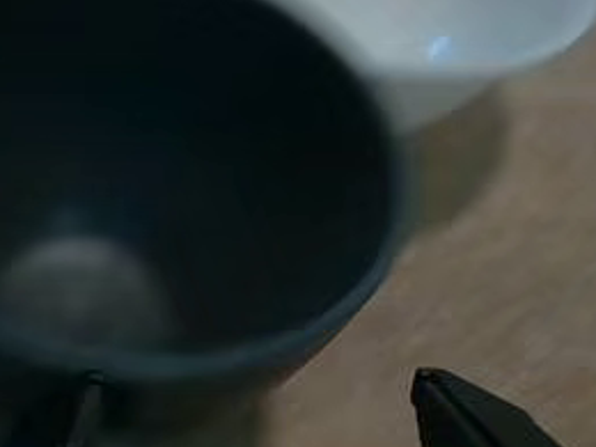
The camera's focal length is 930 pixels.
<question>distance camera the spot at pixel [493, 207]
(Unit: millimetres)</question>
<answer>Around 244 mm.</answer>
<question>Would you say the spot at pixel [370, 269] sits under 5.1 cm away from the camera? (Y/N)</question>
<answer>N</answer>
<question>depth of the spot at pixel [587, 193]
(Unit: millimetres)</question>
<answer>That's 260 mm.</answer>
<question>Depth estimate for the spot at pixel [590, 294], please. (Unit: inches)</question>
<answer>I'd say 9.3 in.</answer>
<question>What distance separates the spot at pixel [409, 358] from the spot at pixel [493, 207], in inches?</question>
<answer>About 2.2 in.</answer>
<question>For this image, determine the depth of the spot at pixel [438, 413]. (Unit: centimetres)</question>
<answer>9.9 cm.</answer>
